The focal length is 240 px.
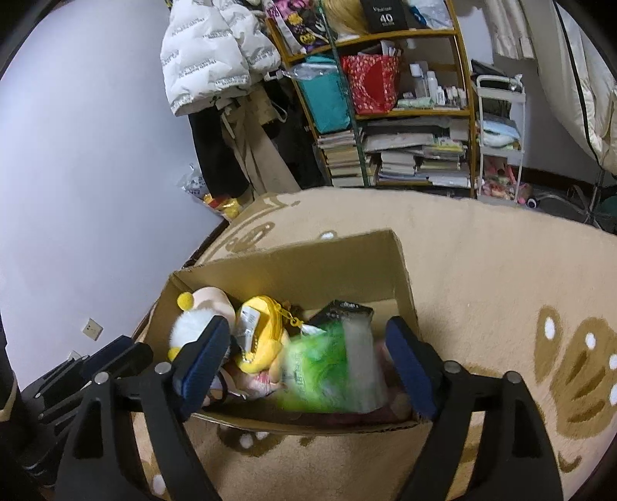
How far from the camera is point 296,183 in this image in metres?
1.080

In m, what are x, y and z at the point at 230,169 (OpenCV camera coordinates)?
(-0.345, -0.381, 0.969)

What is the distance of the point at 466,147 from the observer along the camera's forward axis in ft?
2.448

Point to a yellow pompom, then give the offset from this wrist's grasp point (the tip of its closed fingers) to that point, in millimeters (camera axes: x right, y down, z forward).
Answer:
[185,301], offset (-107, 3, 54)

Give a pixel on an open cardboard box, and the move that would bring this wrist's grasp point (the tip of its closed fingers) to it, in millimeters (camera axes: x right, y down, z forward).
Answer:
(294,265), offset (-14, -27, 90)

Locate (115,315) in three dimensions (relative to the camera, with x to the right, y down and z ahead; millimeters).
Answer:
(-931, 288, 845)

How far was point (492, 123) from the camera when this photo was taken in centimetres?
59.6

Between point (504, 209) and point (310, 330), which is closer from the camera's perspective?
point (310, 330)

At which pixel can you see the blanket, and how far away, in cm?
(482,270), 24.2 cm

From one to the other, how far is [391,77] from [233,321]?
3.050 feet

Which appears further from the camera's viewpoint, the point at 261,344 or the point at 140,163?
the point at 140,163

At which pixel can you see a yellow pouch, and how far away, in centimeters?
(263, 328), 21.3 centimeters

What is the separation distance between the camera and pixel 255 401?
225 mm

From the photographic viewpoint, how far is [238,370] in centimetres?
21.7

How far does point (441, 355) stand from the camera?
199 mm

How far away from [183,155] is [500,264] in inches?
51.23

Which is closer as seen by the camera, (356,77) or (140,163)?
(356,77)

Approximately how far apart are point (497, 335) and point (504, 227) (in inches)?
7.15

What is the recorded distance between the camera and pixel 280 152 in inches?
40.83

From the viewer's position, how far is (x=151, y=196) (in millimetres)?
939

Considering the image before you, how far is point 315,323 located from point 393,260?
0.091 metres
